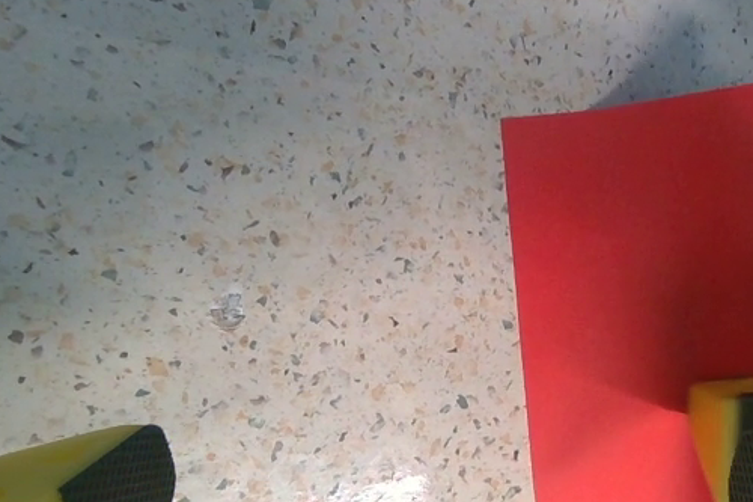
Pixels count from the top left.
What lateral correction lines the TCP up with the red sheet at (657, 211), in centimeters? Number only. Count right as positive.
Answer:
6.8
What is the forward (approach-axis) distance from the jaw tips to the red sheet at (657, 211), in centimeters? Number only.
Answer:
11.1
